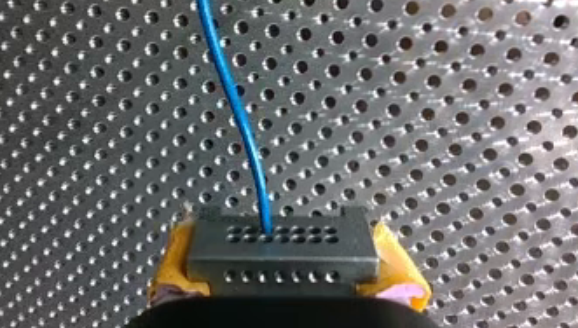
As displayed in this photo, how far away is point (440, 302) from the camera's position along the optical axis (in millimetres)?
366

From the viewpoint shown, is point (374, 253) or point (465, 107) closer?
point (374, 253)

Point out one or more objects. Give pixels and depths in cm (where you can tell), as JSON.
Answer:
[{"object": "blue cable", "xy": [229, 89]}, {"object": "dark connector", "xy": [283, 252], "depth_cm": 11.4}]

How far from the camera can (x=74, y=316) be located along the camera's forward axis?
0.435 meters

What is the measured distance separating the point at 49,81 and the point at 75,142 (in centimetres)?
4.6

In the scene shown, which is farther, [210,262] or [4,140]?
[4,140]

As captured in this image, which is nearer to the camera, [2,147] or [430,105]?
[430,105]

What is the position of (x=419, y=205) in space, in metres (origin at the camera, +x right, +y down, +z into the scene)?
(0.085, 0.027, 0.343)

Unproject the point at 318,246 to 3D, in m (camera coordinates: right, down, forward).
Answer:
(0.007, 0.018, 0.116)

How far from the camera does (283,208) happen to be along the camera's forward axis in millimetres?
364

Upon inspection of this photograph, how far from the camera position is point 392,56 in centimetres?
31.6

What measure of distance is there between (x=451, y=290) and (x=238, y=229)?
27.4 centimetres

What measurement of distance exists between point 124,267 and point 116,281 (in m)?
0.016

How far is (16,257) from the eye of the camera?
42.9 centimetres

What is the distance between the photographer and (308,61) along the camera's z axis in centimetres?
32.6

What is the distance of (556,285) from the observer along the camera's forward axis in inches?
13.62

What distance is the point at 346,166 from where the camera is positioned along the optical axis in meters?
0.345

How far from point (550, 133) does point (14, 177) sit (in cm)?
37.5
